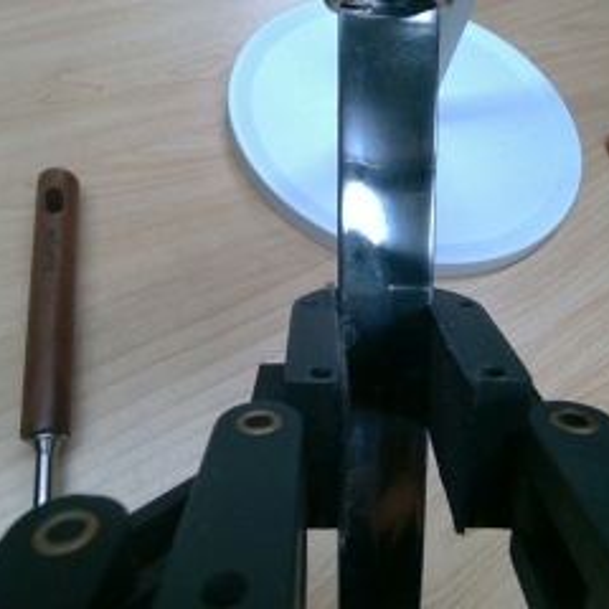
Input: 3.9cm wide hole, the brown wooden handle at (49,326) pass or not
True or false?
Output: True.
